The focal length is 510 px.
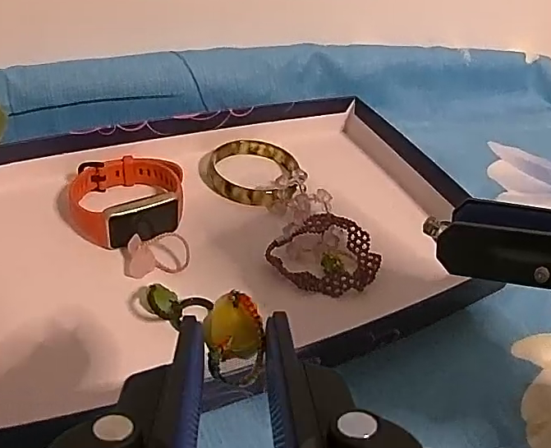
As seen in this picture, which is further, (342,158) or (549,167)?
(549,167)

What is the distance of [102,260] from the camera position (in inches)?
9.97

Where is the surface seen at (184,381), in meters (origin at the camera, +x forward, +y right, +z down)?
(0.094, -0.017, 0.031)

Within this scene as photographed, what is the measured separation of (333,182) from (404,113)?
0.178 m

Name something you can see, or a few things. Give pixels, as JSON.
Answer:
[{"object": "yellow-green stone ring", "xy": [231, 330]}, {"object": "maroon beaded bracelet", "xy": [325, 257]}, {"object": "green bangle", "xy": [251, 163]}, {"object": "orange watch", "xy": [128, 198]}]

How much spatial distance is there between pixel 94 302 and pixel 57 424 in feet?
0.273

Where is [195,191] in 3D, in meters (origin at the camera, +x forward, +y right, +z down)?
(0.309, -0.050, -0.020)

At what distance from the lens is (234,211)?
0.990 feet

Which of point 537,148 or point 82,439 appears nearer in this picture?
point 82,439

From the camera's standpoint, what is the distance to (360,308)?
26.1cm

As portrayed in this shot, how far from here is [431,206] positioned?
33.3 centimetres

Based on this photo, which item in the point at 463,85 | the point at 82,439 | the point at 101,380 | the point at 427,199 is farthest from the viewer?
the point at 463,85

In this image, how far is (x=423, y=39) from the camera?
48.2cm

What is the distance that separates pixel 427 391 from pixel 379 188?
6.28 inches

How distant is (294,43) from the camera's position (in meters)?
0.419

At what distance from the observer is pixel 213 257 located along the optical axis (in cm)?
27.0

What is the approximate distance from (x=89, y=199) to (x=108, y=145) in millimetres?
40

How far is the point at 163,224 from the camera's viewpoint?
268 millimetres
